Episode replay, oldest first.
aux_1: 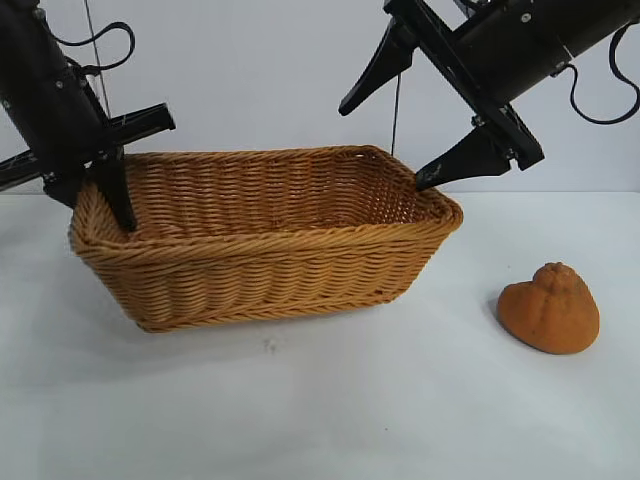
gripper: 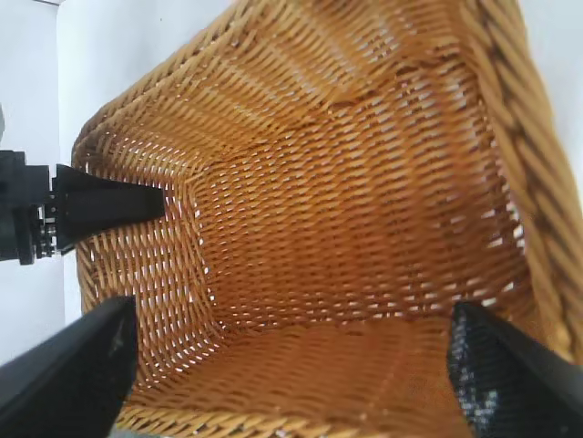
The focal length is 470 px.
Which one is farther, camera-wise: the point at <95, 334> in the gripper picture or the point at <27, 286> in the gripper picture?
point at <27, 286> in the gripper picture
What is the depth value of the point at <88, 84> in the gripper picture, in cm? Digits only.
64.2
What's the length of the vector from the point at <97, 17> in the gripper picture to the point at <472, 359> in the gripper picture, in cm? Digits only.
65.2
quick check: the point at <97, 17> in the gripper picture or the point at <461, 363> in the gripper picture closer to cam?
point at <461, 363> in the gripper picture
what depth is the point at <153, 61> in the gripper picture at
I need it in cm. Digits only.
51.9
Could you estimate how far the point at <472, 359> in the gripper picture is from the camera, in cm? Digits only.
10.9
